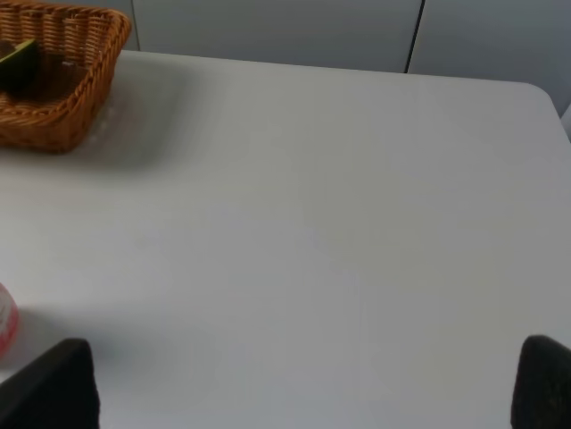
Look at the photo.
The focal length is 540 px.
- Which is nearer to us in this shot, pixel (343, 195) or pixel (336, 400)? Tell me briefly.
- Closer: pixel (336, 400)
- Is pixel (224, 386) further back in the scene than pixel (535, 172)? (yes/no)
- No.
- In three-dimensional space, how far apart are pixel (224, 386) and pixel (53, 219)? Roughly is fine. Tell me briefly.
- Roughly 227 mm in a straight line.
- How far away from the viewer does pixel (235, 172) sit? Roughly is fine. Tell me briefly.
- 538 mm, roughly.
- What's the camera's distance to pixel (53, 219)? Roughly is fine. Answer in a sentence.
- That's 488 mm.
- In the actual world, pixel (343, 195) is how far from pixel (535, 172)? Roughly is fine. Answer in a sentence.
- They're about 205 mm apart.
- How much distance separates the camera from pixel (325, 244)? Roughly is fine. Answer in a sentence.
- I'd say 481 mm.
